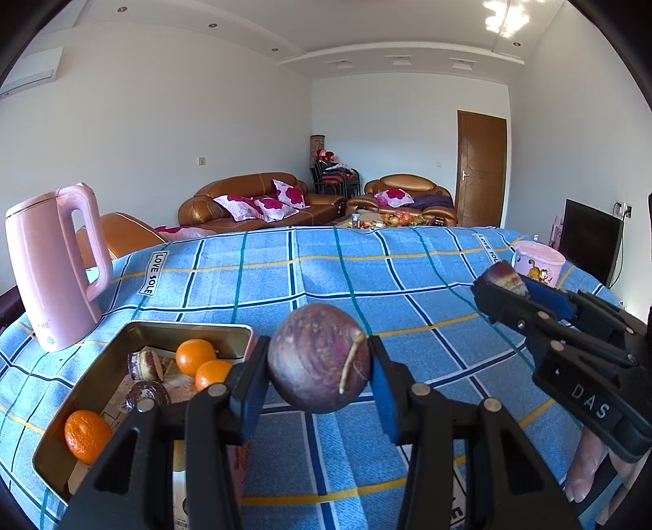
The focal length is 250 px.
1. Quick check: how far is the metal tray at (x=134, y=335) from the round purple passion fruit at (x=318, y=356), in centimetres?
Approximately 23.0cm.
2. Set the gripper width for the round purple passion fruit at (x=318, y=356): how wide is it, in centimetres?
My estimate is 4.2cm.
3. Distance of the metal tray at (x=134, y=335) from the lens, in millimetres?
About 206mm from the camera.
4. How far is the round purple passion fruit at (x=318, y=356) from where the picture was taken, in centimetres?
Depth: 8.9cm.
